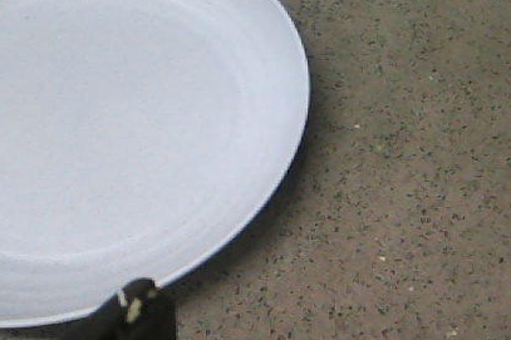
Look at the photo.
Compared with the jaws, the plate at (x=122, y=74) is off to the left.
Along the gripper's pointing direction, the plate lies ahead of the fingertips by 0.224 m.
